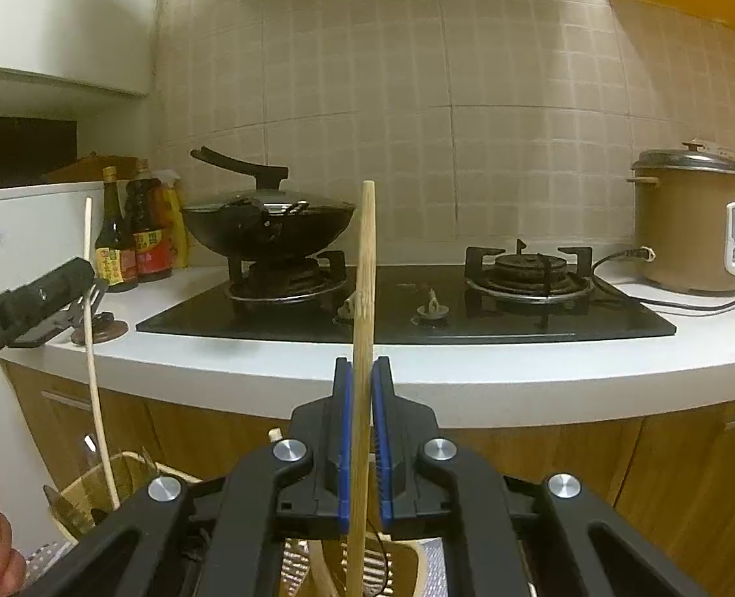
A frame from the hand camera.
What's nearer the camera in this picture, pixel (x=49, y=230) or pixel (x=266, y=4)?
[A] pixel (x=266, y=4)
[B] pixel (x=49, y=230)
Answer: B
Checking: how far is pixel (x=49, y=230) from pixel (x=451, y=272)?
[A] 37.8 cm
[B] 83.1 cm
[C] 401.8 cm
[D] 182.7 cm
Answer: B
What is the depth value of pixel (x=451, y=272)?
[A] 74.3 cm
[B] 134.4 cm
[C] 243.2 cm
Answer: A
